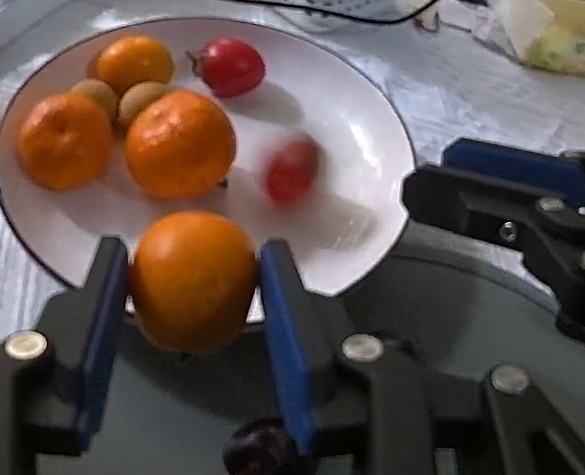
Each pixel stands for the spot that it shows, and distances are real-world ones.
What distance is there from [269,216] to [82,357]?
13.6 cm

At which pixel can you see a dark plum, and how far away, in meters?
[266,458], 0.138 meters

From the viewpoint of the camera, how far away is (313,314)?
0.316 feet

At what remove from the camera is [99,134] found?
0.597 ft

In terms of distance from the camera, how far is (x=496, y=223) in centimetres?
12.9

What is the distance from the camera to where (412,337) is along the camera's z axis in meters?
0.196

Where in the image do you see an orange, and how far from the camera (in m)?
(193,278), 0.112 m

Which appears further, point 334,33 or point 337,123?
point 334,33

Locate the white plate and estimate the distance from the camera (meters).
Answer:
(363, 92), 0.235 meters

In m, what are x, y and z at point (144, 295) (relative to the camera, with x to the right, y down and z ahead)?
(-0.034, 0.014, 0.113)

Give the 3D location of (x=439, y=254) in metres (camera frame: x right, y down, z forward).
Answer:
(0.067, 0.010, 0.222)

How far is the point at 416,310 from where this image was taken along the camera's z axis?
8.01 inches

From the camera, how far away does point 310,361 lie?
0.271 feet

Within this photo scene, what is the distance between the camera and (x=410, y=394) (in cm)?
7.7

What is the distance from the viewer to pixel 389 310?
20.1cm

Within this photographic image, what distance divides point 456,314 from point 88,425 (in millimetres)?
168

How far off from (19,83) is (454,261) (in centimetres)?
24.2

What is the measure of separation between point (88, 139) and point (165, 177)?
3.5cm

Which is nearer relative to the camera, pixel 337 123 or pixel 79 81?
pixel 79 81
